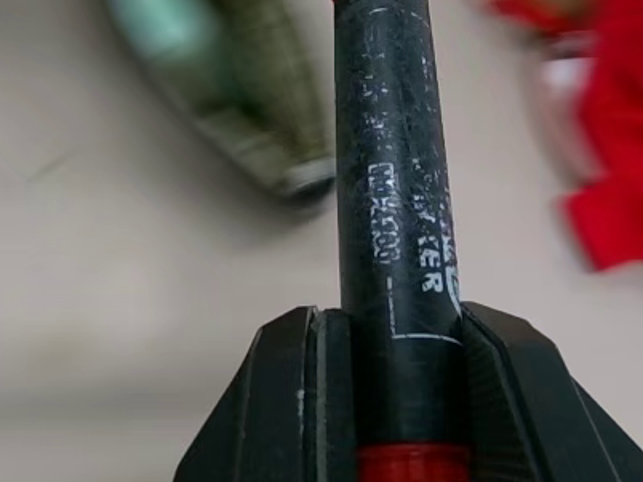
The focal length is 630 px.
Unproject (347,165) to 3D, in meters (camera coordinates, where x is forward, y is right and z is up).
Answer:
(0.102, 0.004, 0.012)

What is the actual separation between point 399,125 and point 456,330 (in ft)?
0.11

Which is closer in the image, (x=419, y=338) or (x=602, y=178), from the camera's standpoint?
(x=419, y=338)

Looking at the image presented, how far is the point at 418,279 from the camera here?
0.294 feet

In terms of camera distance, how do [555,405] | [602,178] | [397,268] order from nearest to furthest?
[555,405], [397,268], [602,178]

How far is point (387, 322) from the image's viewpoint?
0.285 ft

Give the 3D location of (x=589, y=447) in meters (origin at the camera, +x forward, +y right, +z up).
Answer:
(0.062, 0.027, -0.021)

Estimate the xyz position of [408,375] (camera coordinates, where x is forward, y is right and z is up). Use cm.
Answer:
(8.2, 1.1, -1.8)

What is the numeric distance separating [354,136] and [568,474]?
0.06m

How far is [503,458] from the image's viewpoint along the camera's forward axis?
0.221 feet

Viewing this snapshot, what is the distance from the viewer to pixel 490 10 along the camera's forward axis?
1.685 ft

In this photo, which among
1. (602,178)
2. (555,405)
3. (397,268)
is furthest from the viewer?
(602,178)

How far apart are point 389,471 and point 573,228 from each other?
413 mm

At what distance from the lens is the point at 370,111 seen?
10.3cm

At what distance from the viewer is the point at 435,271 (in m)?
0.09

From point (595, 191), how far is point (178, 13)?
332mm

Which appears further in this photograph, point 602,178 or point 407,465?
point 602,178

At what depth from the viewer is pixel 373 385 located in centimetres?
8.3

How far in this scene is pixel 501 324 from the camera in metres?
0.08

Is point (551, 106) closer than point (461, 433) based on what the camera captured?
No

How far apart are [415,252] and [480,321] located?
14mm

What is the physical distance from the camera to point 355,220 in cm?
9.7

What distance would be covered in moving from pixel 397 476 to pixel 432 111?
60 mm
